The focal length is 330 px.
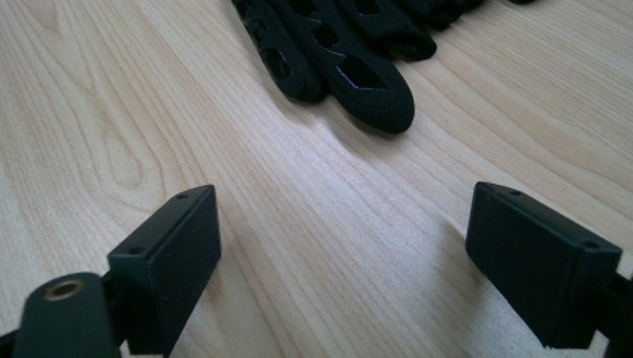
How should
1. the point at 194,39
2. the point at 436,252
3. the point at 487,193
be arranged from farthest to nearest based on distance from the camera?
the point at 194,39 > the point at 436,252 > the point at 487,193

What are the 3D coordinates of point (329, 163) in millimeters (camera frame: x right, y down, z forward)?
(5, -6, 119)

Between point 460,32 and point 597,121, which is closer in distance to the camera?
point 597,121

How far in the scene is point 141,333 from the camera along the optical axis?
61mm

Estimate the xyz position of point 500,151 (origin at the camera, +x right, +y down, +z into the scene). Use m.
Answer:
(0.070, -0.011, 0.122)

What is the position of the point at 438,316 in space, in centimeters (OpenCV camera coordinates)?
(3.6, 4.0, 9.5)

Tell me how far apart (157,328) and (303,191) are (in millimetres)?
63

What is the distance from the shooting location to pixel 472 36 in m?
0.153

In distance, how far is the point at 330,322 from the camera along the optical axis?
0.094 m

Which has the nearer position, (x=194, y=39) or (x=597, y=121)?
(x=597, y=121)

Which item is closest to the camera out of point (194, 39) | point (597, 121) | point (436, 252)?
point (436, 252)

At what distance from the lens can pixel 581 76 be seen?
0.141 m

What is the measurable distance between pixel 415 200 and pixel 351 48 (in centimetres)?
6.3

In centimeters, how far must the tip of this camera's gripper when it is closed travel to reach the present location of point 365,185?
1.1

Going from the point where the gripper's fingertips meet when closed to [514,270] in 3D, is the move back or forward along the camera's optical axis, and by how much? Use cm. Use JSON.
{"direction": "back", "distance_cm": 3.9}

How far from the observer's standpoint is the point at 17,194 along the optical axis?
0.110 meters

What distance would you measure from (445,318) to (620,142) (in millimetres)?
101

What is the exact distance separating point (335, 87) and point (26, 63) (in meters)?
0.137

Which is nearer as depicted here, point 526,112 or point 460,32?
point 526,112

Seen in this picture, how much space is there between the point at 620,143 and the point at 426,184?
0.080m

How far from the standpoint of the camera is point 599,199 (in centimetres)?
11.3

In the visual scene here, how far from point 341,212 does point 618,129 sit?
117 millimetres

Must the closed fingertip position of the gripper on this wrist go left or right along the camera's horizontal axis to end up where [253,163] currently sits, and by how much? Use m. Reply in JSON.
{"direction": "left", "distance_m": 0.032}

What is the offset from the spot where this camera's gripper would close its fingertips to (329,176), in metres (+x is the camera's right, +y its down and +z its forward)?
(-0.004, -0.009, 0.004)

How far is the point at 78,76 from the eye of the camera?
5.42 inches

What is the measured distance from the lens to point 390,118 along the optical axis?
0.116 metres

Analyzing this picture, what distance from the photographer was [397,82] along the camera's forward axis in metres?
0.119
